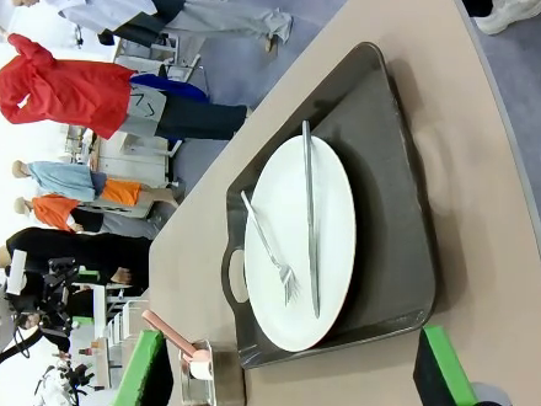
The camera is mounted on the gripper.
**What's the distance between the plate located at (301, 246) and the table located at (486, 140)? No need to be exact.**
10 inches.

**What is the depth value of the table located at (486, 140)? No need to be exact.**
13 inches.

**Find the distance between the plate located at (301, 246) and the camera. No need to be exact.**
21 inches.

**Straight-line distance, pixel (162, 238) to pixel (373, 145)? No need to be exact.**
35 inches.

**Of pixel (162, 238) and pixel (373, 145), which has the smaller depth?**
Pixel (373, 145).

**how far past pixel (257, 228) is pixel (186, 268), depth-wise
No need to be exact.**
15 inches.

